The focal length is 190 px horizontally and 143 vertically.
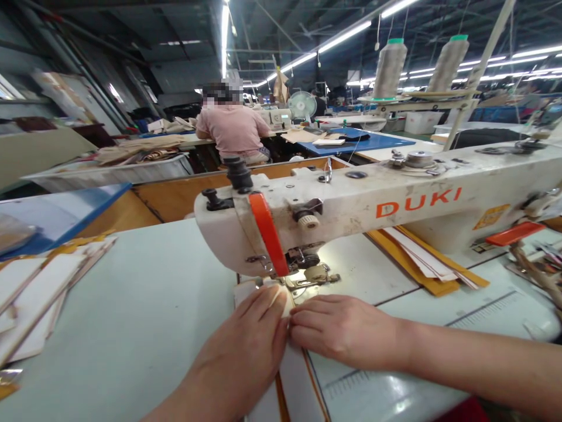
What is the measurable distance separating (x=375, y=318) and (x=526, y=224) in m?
0.326

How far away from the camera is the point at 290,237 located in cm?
16.8

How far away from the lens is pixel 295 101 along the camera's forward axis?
209.5 centimetres

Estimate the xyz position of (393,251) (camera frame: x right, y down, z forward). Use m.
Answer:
(0.192, 0.093, 0.296)

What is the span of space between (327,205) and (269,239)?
6.4 cm

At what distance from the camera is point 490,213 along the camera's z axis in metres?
0.211

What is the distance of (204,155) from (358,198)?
7.424 feet

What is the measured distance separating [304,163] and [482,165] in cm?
89.2

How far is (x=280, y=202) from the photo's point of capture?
15.3 cm

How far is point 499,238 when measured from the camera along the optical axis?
9.00 inches

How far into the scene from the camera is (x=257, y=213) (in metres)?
0.112

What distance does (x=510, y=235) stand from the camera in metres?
0.229

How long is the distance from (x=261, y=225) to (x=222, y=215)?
4.7cm

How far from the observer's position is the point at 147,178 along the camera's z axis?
128.1 centimetres

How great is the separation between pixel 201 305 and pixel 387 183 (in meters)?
0.328

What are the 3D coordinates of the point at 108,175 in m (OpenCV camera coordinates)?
(-0.963, -0.271, 1.277)

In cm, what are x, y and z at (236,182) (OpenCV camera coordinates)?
(-3.6, -3.3, 17.1)

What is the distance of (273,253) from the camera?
131 millimetres
